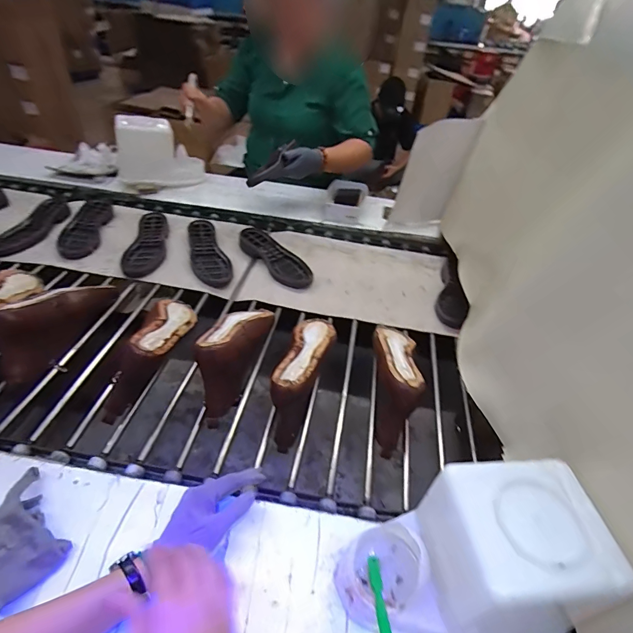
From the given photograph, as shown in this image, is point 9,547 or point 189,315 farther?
point 189,315

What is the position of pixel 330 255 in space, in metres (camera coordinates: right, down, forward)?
(0.038, -0.164, 1.073)

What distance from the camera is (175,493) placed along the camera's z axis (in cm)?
52.9

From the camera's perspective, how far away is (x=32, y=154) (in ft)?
4.419

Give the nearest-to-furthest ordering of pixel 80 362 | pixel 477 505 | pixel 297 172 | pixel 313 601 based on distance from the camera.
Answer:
1. pixel 477 505
2. pixel 313 601
3. pixel 80 362
4. pixel 297 172

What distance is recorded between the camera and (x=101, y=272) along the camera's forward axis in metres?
0.933

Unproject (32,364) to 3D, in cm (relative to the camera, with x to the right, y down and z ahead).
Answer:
(-48.8, 8.2, 67.4)

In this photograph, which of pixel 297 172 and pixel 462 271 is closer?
pixel 462 271

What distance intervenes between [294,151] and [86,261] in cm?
61.2

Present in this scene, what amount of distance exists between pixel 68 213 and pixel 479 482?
3.924 ft

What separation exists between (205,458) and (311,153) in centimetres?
83.4

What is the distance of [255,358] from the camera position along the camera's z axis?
2.390ft

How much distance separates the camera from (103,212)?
1.117 metres

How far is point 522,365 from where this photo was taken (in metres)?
0.640

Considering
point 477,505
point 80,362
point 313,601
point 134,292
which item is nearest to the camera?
point 477,505

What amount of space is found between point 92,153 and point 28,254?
0.481 metres

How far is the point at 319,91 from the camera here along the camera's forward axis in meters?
1.225

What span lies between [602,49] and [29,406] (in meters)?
1.028

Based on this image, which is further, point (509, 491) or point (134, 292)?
point (134, 292)

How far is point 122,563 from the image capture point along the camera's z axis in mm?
418

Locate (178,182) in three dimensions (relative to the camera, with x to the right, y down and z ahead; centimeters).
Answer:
(-42.7, -41.6, 122.9)

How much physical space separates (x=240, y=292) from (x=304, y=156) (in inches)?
17.93

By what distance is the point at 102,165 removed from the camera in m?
1.278
